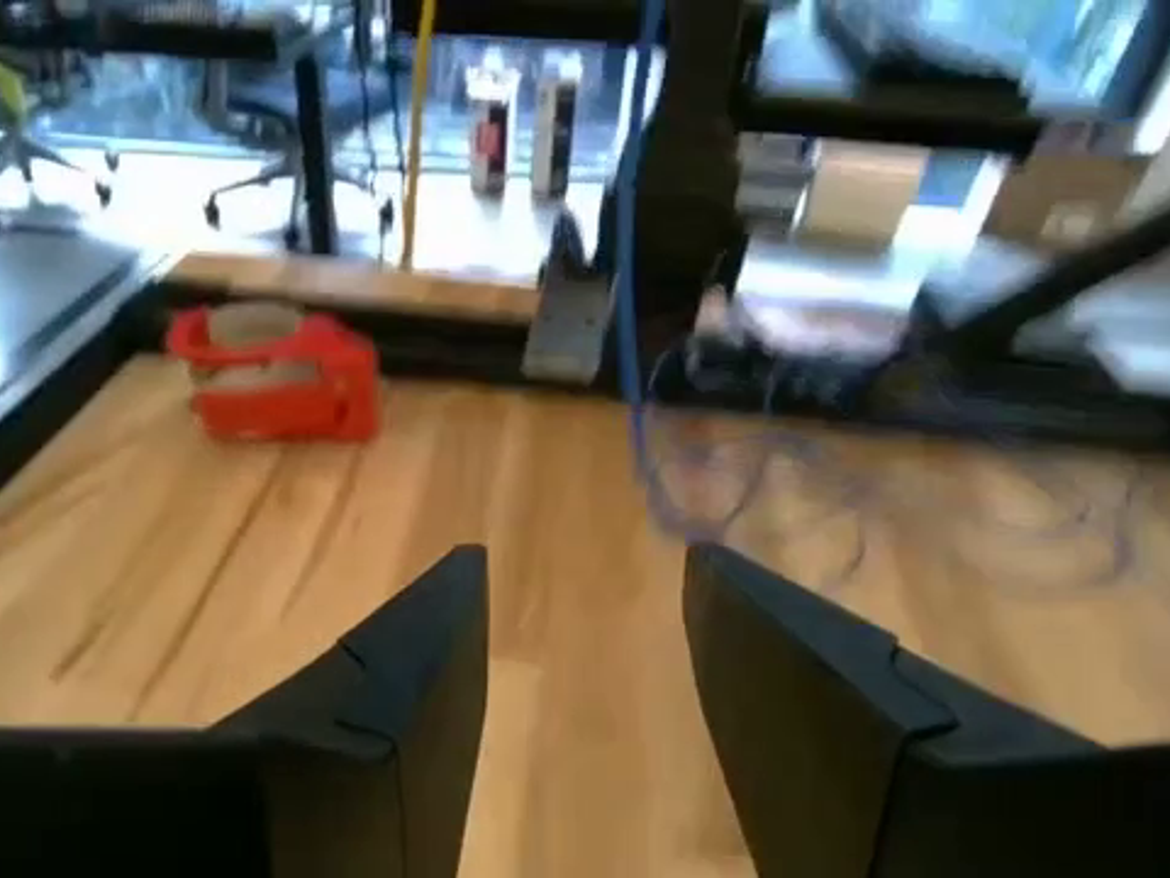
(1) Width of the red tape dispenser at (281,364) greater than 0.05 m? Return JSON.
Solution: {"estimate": true}
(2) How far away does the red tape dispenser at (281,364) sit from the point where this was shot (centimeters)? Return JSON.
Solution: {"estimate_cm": 45.8}
